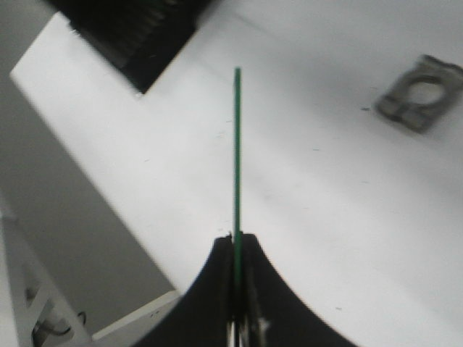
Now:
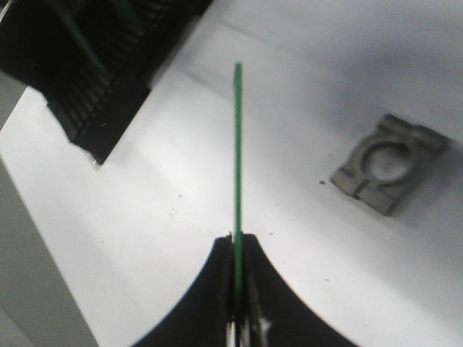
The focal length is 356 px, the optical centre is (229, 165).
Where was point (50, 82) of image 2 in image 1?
[87, 15]
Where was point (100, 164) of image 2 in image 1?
[143, 92]
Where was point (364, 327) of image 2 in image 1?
[396, 215]
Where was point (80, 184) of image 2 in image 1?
[121, 111]
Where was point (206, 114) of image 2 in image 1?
[255, 52]
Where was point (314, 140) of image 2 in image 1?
[359, 75]
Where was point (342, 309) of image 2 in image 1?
[378, 203]
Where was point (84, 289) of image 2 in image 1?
[130, 199]
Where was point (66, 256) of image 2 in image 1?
[108, 172]
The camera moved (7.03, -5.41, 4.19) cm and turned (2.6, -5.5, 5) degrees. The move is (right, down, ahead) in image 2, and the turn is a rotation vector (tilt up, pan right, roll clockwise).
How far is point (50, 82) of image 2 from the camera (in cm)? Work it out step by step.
Match in image 1: (87, 15)
Lens distortion: small
Corrected for the turn = (87, 15) rotated by (-2.6, 5.5, -5) degrees = (116, 49)
Shift in x = 116 - 50 = 66 px
Pixels from centre = 116 - 229 = -113 px
Depth = (focal length * move right - pixels from centre * move ahead) / shift = (356 * 7.03 - (-113) * 4.19) / 66 = (2502.68 - (-473.47)) / 66 = 2976.15 / 66 = 45.1 cm
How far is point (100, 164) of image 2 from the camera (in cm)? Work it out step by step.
Match in image 1: (143, 92)
Lens distortion: small
Corrected for the turn = (143, 92) rotated by (-2.6, 5.5, -5) degrees = (174, 116)
Shift in x = 174 - 100 = 74 px
Pixels from centre = 174 - 229 = -55 px
Depth = (focal length * move right - pixels from centre * move ahead) / shift = (356 * 7.03 - (-55) * 4.19) / 74 = (2502.68 - (-230.45)) / 74 = 2733.13 / 74 = 36.9 cm
